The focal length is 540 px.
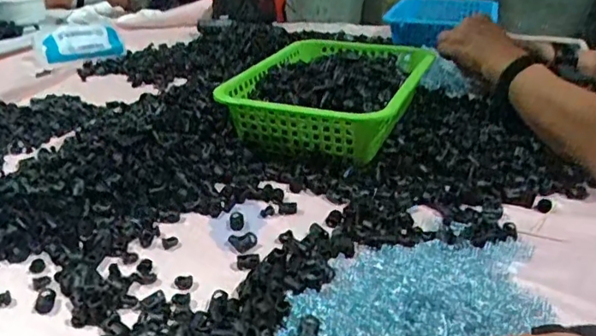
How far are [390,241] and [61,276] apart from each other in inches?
11.13

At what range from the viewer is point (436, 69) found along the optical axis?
82.7 cm

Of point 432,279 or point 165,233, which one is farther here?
point 165,233

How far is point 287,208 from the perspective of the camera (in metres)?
0.55

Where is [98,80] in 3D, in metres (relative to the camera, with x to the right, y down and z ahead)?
(-0.344, -0.151, 0.930)

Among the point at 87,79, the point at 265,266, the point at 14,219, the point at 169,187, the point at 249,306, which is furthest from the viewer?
the point at 87,79

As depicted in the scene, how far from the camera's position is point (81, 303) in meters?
0.41

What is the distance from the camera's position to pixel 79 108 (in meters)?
0.80

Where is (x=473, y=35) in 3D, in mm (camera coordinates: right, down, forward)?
(229, -173, 707)

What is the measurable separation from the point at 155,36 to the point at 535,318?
1.05 meters

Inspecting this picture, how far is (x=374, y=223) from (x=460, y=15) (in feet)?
2.21

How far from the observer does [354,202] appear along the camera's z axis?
544 mm

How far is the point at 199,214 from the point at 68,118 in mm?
329

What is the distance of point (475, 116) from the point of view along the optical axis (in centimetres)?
68.2

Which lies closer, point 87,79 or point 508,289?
point 508,289

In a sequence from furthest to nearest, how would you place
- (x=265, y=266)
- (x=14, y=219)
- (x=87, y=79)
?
(x=87, y=79) > (x=14, y=219) > (x=265, y=266)

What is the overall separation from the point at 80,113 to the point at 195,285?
1.429 feet

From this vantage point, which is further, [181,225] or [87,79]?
[87,79]

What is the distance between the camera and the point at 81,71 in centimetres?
95.6

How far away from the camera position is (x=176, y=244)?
0.50m

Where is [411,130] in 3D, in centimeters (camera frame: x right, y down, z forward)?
(14.3, -4.7, 68.0)

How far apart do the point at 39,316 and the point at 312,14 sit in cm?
230.0

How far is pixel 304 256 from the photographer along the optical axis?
46.6 cm
